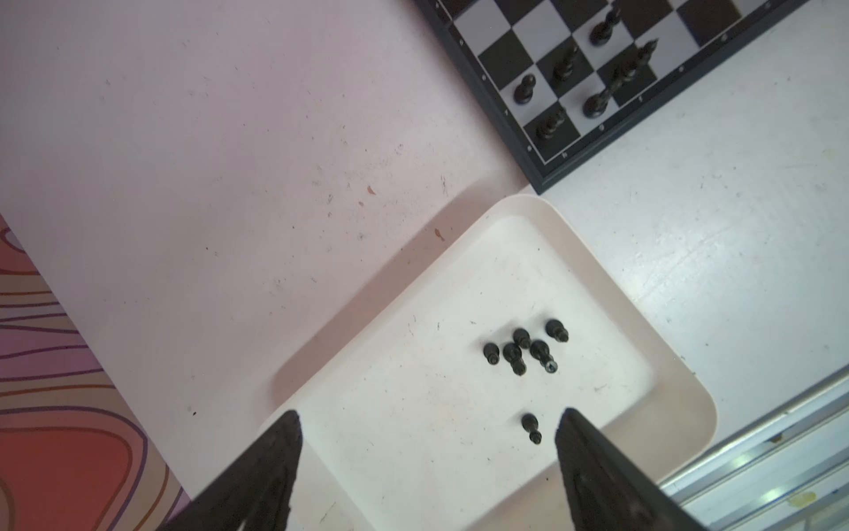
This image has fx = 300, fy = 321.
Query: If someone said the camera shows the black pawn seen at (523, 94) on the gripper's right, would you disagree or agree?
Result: Agree
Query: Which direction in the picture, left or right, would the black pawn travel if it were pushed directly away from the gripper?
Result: Right
